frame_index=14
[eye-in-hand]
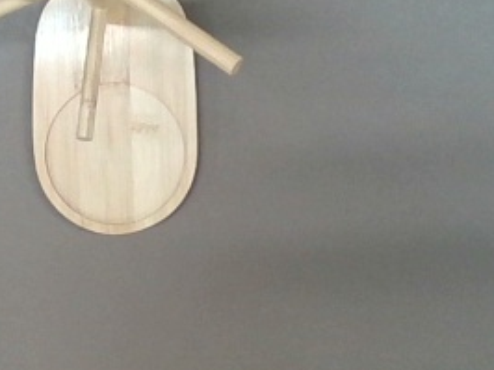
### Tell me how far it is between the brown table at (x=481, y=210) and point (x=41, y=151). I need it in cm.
37.9 centimeters

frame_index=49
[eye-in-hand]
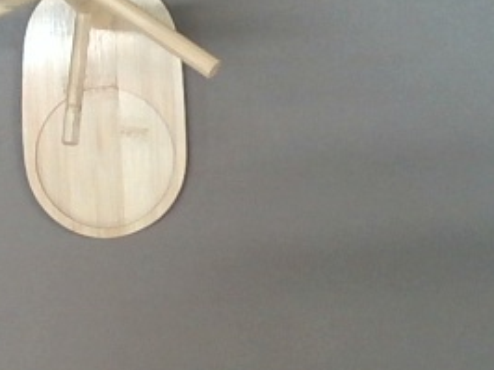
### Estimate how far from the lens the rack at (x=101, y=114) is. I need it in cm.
59.3 centimeters

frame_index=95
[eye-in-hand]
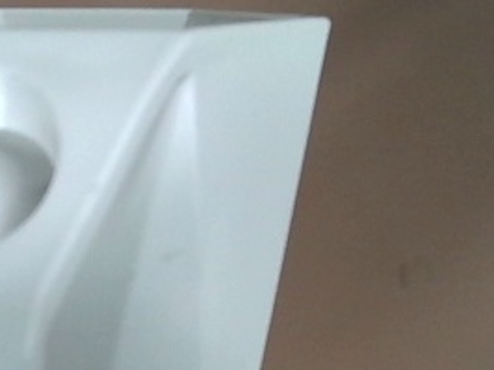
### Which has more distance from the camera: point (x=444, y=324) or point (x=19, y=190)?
point (x=444, y=324)

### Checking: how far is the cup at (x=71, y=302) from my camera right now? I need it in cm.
8.2 centimeters

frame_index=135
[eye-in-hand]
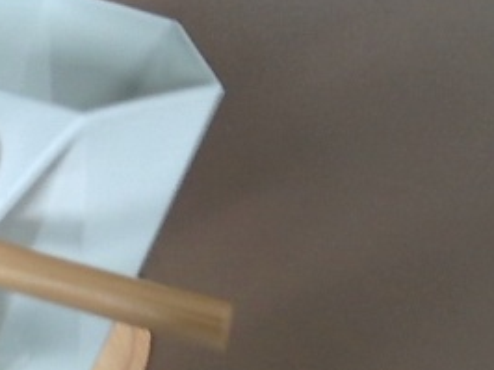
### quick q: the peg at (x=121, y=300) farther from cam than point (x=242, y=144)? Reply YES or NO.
NO

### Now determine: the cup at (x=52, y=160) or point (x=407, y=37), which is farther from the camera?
point (x=407, y=37)

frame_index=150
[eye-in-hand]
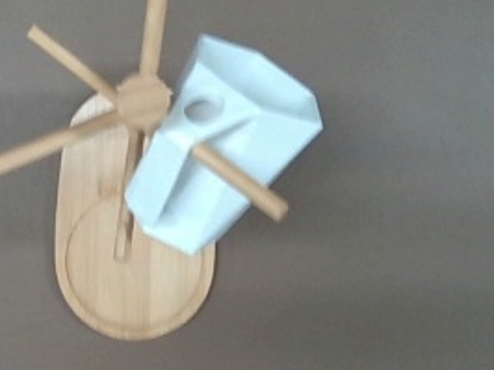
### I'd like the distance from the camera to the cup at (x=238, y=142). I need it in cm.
37.2 centimeters

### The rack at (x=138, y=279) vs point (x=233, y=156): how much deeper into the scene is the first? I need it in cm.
23.7 centimeters

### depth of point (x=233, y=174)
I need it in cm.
35.4 centimeters

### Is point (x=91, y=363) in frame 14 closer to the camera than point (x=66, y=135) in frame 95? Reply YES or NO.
NO

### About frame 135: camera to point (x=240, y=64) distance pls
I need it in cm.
43.0 centimeters

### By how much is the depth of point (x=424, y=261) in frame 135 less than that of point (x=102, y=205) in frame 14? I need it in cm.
12.3 centimeters

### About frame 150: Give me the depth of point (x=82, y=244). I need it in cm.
60.6 centimeters

